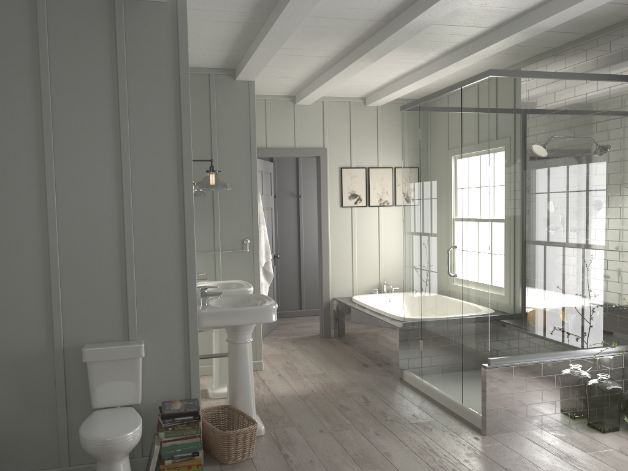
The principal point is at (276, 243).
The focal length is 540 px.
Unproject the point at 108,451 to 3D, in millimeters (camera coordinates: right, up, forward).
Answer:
(-802, -995, 2597)

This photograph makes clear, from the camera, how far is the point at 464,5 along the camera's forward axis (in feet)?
11.4

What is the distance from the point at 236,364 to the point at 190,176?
131 cm

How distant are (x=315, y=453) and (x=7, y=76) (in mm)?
2781

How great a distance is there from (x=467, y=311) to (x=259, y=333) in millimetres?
2013

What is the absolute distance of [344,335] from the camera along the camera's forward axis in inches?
237

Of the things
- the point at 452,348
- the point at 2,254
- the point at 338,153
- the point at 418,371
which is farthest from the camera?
the point at 338,153

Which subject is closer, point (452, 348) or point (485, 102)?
point (485, 102)

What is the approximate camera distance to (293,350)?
580 centimetres

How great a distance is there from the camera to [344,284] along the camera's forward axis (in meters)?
6.37

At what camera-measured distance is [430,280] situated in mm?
4247

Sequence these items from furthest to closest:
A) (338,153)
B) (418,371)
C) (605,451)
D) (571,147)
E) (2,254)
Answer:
1. (338,153)
2. (418,371)
3. (571,147)
4. (605,451)
5. (2,254)

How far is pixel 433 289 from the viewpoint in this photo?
4218 mm

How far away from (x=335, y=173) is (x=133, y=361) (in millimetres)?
3874

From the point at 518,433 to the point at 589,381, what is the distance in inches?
23.7

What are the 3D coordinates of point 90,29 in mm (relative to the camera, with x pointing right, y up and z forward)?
(-1011, 1172, 2955)

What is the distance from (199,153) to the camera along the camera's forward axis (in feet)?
16.0

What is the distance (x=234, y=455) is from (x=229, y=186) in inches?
63.3

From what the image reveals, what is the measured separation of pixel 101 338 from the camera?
120 inches

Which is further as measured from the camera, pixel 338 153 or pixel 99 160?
pixel 338 153

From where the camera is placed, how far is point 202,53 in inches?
173

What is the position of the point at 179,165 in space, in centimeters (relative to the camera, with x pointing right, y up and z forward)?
(-55, 45, 311)

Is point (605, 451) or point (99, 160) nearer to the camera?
point (99, 160)
